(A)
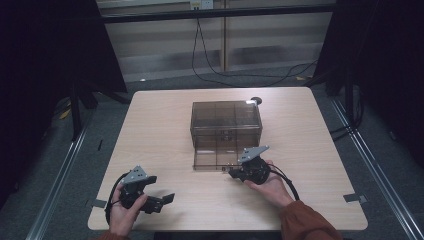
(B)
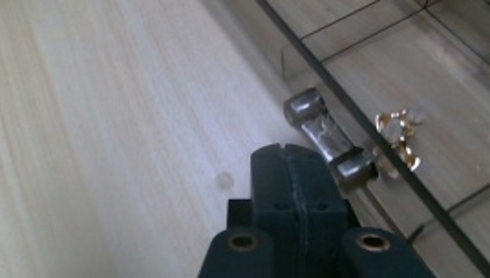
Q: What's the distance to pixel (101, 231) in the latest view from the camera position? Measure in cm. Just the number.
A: 12.4
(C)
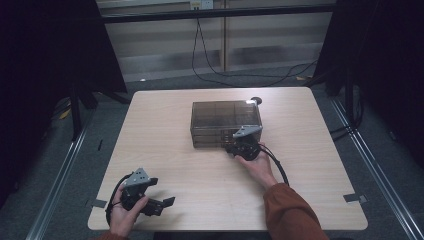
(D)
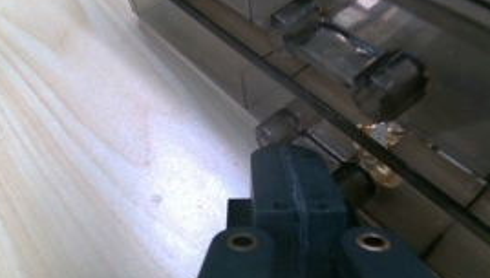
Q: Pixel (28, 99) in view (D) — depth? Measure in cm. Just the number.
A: 15.6
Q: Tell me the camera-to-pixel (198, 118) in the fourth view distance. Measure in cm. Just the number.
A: 14.0
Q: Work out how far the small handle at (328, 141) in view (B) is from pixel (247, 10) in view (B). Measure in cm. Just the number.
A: 8.1
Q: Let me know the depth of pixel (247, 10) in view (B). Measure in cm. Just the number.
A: 17.1
